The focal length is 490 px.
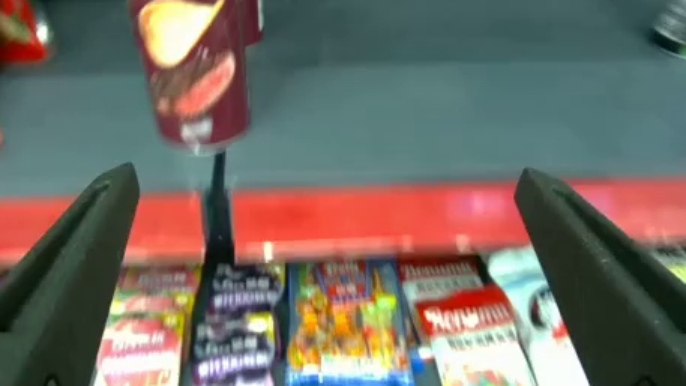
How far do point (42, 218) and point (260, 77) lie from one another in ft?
0.623

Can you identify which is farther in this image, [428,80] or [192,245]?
[428,80]

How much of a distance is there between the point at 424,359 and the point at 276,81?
432 millimetres

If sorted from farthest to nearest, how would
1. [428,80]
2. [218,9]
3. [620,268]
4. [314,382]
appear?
[314,382], [428,80], [218,9], [620,268]

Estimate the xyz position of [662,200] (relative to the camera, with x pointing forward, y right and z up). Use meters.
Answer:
(0.324, 0.196, -0.005)

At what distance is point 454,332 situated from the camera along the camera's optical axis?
2.143ft

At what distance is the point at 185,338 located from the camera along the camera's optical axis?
63.0 cm

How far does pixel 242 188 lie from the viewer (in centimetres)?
29.3

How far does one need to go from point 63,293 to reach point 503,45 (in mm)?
436

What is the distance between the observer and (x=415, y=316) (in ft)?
2.220

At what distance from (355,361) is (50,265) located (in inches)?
22.50

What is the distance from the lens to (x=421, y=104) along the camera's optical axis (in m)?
0.371

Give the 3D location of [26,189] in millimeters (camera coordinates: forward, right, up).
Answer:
(282, -192, 2)

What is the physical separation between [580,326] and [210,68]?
0.781 feet

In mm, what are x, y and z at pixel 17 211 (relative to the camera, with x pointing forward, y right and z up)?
(277, -195, -11)

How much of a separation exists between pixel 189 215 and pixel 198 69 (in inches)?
3.38

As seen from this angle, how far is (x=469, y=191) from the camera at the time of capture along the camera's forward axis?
0.304 m

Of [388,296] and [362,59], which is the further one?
[388,296]

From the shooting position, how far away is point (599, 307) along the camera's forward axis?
0.099 metres

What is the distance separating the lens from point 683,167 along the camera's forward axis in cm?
33.0

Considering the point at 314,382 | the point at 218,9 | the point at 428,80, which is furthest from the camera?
the point at 314,382

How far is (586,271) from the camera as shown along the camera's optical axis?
10.3cm
